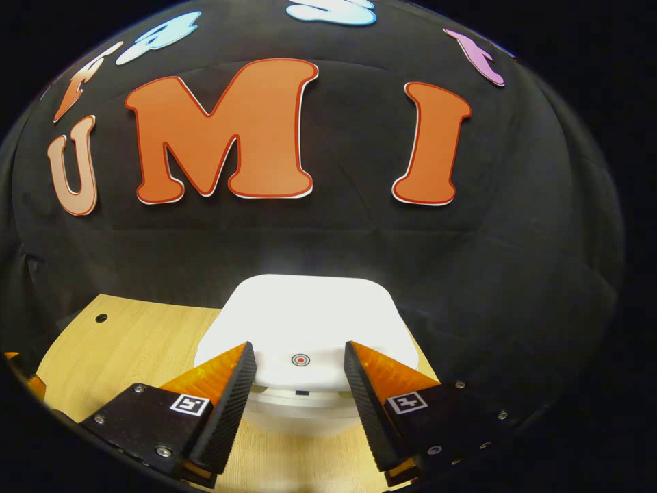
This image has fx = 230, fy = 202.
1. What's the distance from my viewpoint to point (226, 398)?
That's 6.8 centimeters.
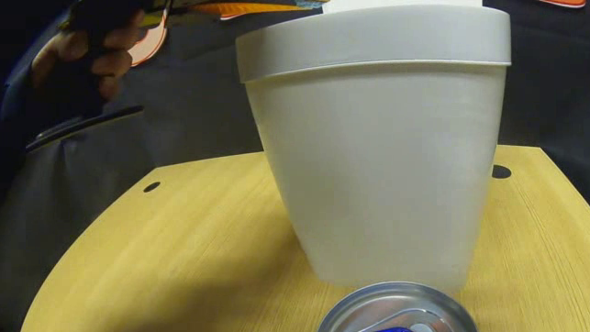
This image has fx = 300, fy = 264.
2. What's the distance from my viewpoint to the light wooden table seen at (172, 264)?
That's 39.9 centimeters.
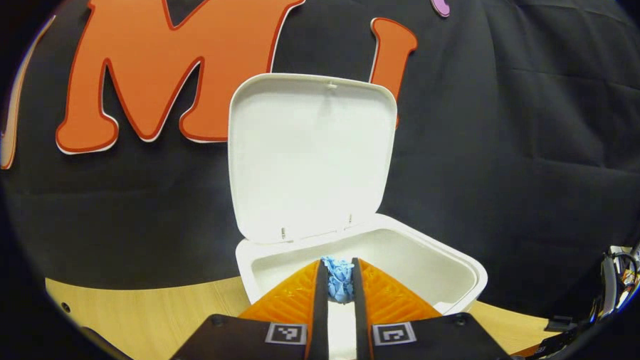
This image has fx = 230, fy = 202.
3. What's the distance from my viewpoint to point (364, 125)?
That's 25.6 centimeters.
